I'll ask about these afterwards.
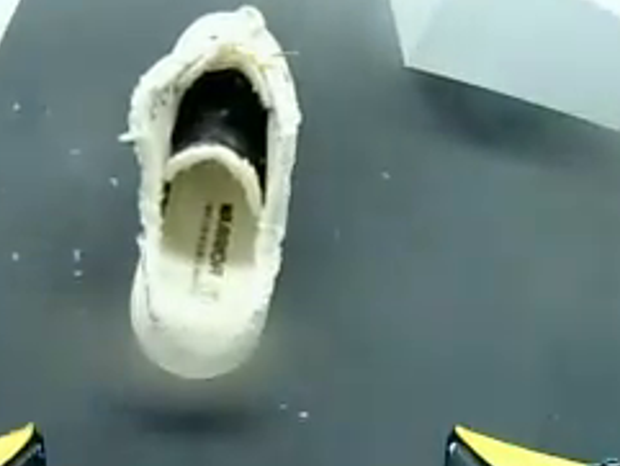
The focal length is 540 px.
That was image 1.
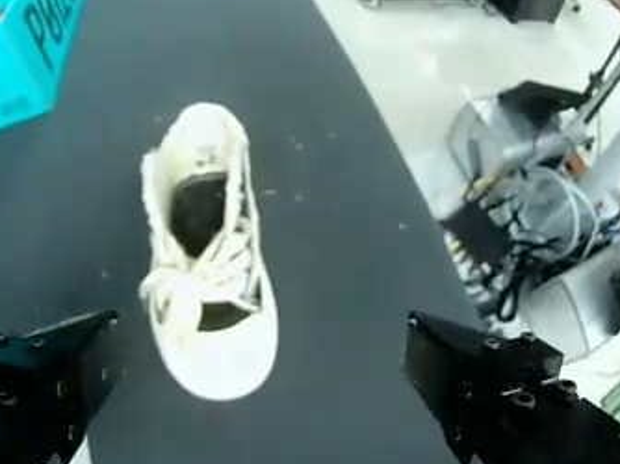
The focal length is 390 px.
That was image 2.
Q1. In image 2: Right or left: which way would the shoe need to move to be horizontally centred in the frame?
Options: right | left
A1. right

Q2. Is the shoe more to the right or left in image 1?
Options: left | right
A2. left

